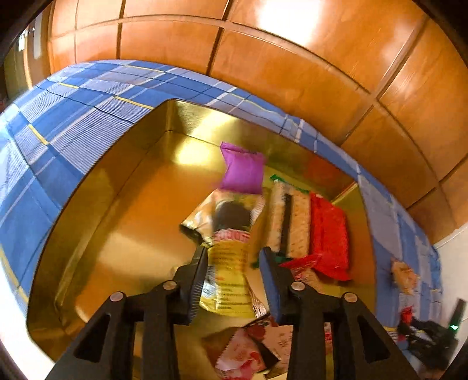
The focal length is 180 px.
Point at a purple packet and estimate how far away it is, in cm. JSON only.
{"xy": [243, 172], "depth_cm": 17.5}
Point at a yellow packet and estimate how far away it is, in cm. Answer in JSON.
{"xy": [230, 263], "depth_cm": 12.3}
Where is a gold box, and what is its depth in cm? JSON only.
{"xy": [117, 222], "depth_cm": 14.3}
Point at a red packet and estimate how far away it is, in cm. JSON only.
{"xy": [330, 237], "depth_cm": 18.7}
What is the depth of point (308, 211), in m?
0.192
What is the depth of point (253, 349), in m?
0.102
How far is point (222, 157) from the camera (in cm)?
22.2
